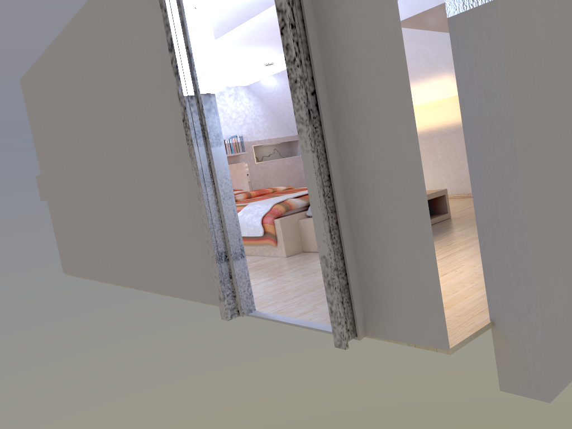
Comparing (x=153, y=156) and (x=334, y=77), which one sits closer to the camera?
(x=334, y=77)

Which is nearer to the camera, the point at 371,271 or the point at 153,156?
the point at 371,271

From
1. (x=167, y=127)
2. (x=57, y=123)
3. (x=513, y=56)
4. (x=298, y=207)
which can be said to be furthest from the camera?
(x=57, y=123)

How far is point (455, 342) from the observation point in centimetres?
202

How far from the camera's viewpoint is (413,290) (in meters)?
2.03

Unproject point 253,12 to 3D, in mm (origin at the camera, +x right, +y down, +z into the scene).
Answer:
(-321, -2019, 4954)

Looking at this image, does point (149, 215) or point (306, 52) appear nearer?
point (306, 52)

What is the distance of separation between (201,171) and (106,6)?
180 centimetres

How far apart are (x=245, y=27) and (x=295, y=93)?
12.1 feet

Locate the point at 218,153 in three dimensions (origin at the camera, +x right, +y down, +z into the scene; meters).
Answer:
(-0.39, -0.35, 2.86)

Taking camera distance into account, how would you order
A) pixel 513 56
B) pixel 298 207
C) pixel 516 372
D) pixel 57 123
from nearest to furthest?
1. pixel 513 56
2. pixel 516 372
3. pixel 298 207
4. pixel 57 123

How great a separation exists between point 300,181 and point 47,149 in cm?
426

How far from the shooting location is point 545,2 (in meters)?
2.16

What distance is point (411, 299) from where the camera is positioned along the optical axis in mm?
2048

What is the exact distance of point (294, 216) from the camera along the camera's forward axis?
4.61m

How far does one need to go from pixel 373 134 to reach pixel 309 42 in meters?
0.49

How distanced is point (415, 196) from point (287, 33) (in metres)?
0.85

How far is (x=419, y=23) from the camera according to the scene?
5553 mm

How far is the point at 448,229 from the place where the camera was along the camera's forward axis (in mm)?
4505

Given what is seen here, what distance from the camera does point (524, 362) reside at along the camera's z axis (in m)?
2.10

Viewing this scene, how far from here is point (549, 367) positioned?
206cm

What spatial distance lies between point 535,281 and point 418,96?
16.1ft

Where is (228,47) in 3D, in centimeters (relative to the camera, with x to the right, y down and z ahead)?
(-71, -206, 611)
